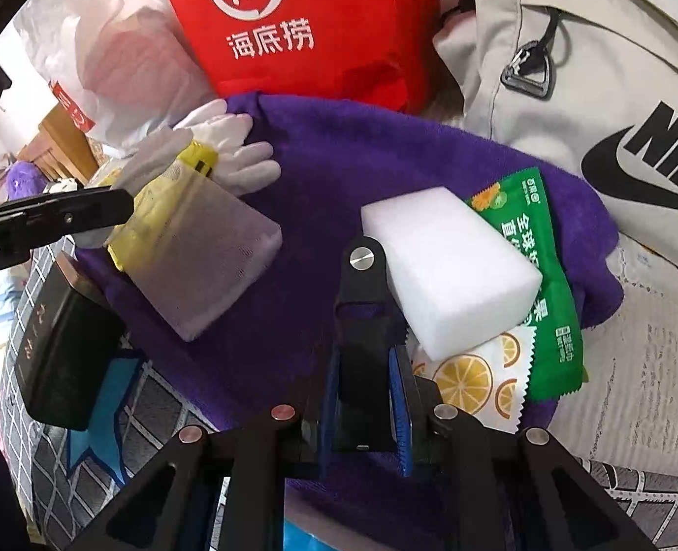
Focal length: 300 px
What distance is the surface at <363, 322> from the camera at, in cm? 12.4
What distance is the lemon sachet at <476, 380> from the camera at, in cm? 10.8
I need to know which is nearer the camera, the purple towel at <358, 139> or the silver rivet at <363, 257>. silver rivet
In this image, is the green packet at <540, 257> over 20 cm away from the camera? no
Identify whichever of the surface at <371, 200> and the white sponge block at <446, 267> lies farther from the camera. surface at <371, 200>
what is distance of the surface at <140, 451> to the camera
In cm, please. 14.5
